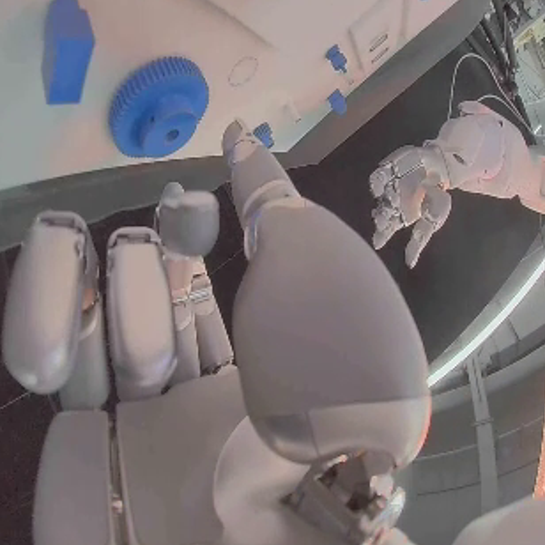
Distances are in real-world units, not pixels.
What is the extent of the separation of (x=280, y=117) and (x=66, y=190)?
228 millimetres

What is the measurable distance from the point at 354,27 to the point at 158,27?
17.2 centimetres

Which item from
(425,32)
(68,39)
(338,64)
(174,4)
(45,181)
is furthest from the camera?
(425,32)

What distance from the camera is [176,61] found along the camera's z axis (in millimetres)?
93

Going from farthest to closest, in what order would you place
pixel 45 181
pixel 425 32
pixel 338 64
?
pixel 425 32 → pixel 338 64 → pixel 45 181

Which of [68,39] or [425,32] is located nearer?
[68,39]

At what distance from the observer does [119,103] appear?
8.7 cm

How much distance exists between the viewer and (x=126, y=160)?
13.9 cm

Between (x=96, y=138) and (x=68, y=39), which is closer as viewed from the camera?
(x=68, y=39)

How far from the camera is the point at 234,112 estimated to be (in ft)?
0.596

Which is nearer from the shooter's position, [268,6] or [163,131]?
[268,6]

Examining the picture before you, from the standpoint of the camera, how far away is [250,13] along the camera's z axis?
0.084 meters

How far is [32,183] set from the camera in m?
0.091

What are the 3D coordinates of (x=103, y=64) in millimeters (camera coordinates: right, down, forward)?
(-72, -71, 68)

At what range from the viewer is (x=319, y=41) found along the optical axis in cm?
15.6

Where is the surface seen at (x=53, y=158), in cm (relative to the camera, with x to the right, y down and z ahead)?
(-11.8, -4.6, 8.7)

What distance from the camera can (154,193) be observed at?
22.4 centimetres

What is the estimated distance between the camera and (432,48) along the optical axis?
343mm

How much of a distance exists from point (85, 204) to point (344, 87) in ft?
1.089

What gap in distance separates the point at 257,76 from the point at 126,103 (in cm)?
10.7

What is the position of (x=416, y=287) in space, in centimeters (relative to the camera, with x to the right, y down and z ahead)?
(68.8, 7.4, 104.1)

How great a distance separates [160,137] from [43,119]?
61 mm
